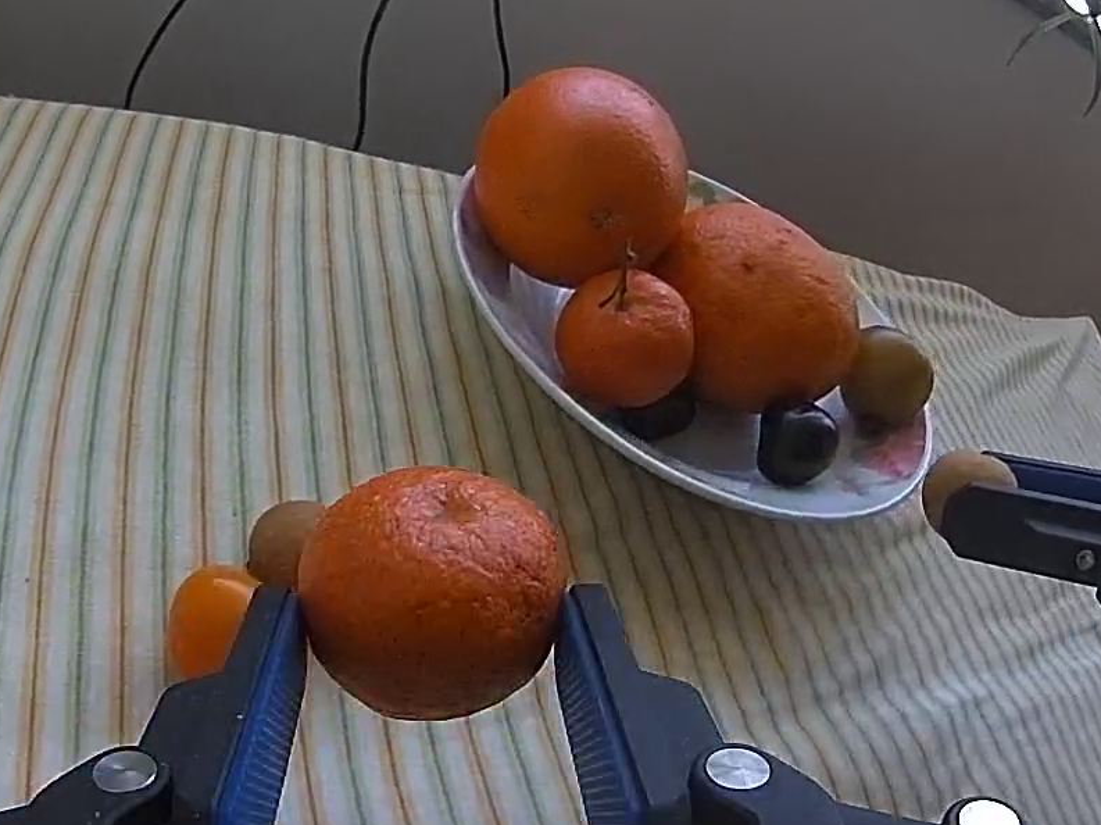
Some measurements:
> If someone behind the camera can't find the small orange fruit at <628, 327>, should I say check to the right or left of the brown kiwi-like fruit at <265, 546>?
right
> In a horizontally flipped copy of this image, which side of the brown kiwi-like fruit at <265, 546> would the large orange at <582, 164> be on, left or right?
left
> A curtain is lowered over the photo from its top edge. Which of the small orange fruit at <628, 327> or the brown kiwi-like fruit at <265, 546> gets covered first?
the small orange fruit
